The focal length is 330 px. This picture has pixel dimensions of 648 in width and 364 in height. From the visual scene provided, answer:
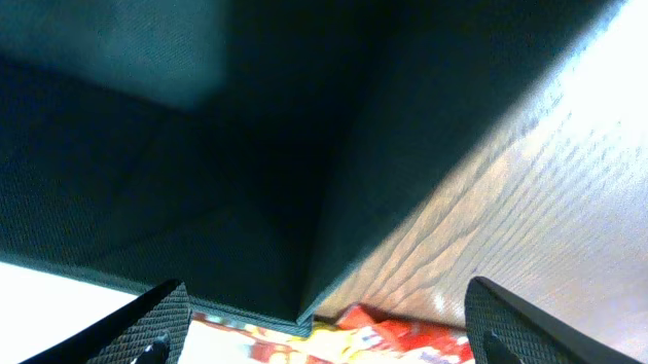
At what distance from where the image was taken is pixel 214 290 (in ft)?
0.390

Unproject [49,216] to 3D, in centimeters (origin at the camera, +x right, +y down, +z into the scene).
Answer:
(-9.9, 1.2, 11.8)

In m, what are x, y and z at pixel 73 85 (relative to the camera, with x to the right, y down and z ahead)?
(-0.113, -0.043, 0.148)

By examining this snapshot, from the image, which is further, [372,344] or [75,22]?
[372,344]

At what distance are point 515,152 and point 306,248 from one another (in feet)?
0.324

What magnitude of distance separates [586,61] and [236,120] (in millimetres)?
135

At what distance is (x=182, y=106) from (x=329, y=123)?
0.224 ft

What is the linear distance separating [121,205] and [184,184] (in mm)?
24

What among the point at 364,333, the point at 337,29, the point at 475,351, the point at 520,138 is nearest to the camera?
the point at 475,351

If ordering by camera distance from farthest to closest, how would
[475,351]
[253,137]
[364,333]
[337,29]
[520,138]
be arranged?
[364,333] → [253,137] → [520,138] → [337,29] → [475,351]

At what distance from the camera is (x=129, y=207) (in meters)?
0.127

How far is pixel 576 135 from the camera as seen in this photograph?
0.431 ft

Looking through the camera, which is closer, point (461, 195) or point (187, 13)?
point (187, 13)

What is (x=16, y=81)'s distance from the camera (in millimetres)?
143

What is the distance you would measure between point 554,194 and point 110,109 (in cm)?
21.1

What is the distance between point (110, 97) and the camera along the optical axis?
0.150 meters

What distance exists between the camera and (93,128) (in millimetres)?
140

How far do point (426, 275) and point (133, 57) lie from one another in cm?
23.3

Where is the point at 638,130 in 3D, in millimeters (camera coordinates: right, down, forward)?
(118, -20, 125)

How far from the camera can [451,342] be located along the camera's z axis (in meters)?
0.331

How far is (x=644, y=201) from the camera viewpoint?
6.09 inches

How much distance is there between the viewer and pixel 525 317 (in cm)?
6.7

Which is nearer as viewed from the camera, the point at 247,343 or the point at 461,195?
the point at 461,195
